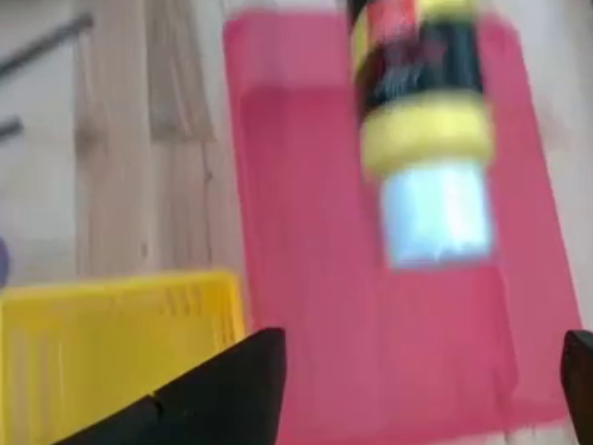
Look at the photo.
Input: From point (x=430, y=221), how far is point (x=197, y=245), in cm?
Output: about 24.6 cm
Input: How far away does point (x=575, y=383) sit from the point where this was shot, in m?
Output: about 0.090 m
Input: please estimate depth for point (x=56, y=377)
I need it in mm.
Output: about 321 mm
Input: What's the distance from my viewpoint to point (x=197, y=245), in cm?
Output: about 35.4 cm
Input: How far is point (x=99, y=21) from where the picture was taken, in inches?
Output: about 15.3 in
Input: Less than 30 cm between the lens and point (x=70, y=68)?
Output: nope
